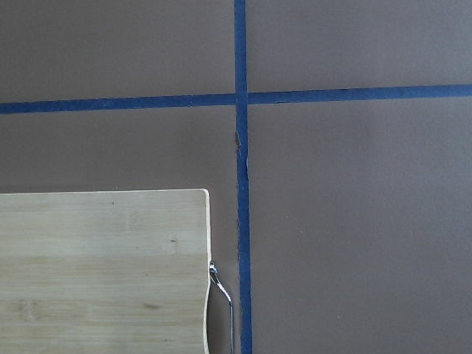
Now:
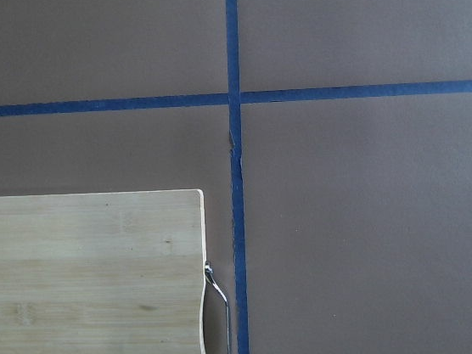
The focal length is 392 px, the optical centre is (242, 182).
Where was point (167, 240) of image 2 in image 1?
[172, 239]
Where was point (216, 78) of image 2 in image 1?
[223, 78]
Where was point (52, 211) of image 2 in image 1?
[58, 209]
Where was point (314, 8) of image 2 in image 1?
[322, 9]
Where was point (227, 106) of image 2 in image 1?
[233, 106]
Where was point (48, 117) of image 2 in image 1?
[56, 115]
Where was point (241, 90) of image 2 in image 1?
[248, 90]
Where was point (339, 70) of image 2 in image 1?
[347, 72]
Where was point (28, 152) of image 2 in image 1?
[35, 149]
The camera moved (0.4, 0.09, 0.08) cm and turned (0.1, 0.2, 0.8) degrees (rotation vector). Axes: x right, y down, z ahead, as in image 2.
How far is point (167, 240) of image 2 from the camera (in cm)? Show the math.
In image 1: (172, 239)
Lens distortion: small
With the camera's turn undone = (172, 239) rotated by (-0.1, -0.2, -0.8) degrees = (171, 241)
Shift in x = 171 − 167 = 4 px, too small to triangulate
Estimated depth ≈ 33.4 cm
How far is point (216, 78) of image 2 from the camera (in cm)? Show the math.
In image 1: (223, 78)
Lens distortion: small
With the camera's turn undone = (223, 78) rotated by (-0.1, -0.2, -0.8) degrees = (220, 79)
Shift in x = 220 − 216 = 4 px, too small to triangulate
Estimated depth ≈ 34.8 cm
